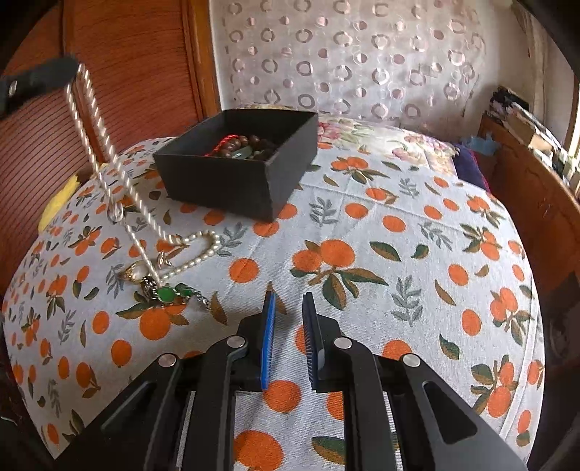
depth at the spot at pixel (423, 260) - 149 mm
estimated 3D distance, the spot at pixel (452, 276) to the spot at pixel (463, 304) - 25 mm
direct distance the spot at pixel (423, 260)–the spot at pixel (294, 291) - 102 mm
the spot at pixel (392, 74) camera distance - 1249 mm
